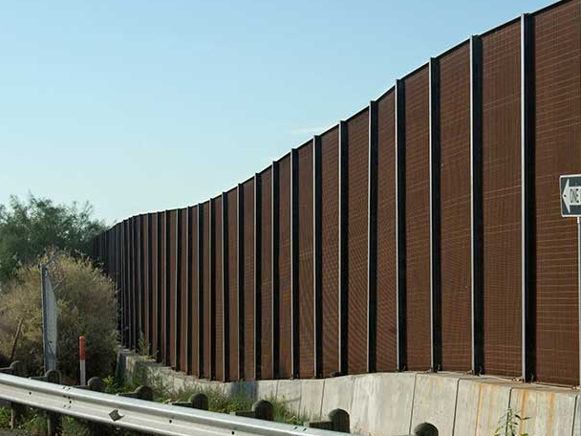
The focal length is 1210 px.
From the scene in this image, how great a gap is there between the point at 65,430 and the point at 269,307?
37.1 ft

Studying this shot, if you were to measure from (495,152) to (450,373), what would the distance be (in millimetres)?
2992

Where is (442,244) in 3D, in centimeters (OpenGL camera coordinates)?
(211, -36, -1675)

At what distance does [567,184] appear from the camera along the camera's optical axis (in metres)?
9.38

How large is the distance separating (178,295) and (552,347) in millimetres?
25610

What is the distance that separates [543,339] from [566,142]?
229 cm

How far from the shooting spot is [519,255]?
14423 mm

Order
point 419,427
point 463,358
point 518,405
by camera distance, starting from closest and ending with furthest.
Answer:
point 419,427
point 518,405
point 463,358

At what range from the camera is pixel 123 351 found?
48.0m

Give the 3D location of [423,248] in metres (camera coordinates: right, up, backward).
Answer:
(1.93, -0.44, -17.51)

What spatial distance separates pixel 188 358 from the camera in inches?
1426

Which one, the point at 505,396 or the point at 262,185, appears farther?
the point at 262,185

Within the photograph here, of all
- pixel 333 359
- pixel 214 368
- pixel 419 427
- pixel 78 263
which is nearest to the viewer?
pixel 419 427

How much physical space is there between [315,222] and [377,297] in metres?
4.01

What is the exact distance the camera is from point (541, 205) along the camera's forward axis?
45.8 feet

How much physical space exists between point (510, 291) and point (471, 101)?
8.74 ft

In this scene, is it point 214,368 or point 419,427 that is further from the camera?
point 214,368

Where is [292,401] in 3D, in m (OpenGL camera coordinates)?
(0.04, -3.26, -21.61)

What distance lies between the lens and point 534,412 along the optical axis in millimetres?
12424

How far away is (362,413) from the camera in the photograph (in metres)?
17.5

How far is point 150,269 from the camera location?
44041mm

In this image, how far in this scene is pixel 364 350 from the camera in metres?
19.8

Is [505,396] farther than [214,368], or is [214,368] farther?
[214,368]
